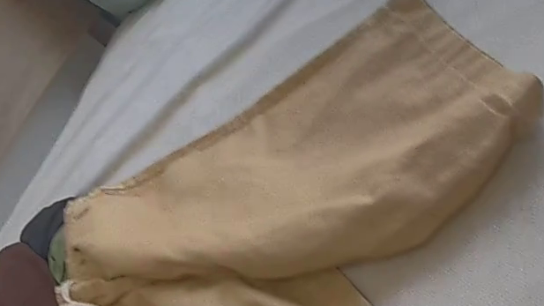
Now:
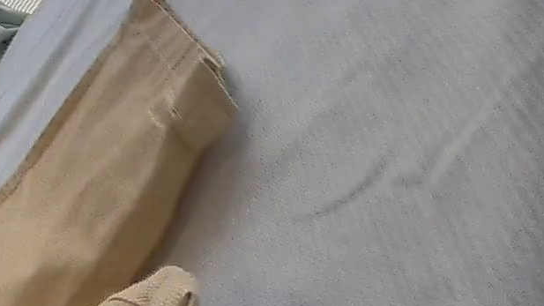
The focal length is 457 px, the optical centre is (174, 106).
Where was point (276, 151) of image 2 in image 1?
out of view
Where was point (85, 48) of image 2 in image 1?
[314, 16]
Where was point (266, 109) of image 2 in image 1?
out of view
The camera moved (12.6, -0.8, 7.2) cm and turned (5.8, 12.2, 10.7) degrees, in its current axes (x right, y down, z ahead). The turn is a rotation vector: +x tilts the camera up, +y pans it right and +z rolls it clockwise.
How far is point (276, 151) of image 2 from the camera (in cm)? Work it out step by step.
Match in image 1: out of view, so can't triangulate
Depth by eye ≈ 16.0 cm
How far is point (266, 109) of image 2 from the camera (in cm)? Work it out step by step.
Match in image 1: out of view, so can't triangulate
Depth by eye ≈ 17.9 cm
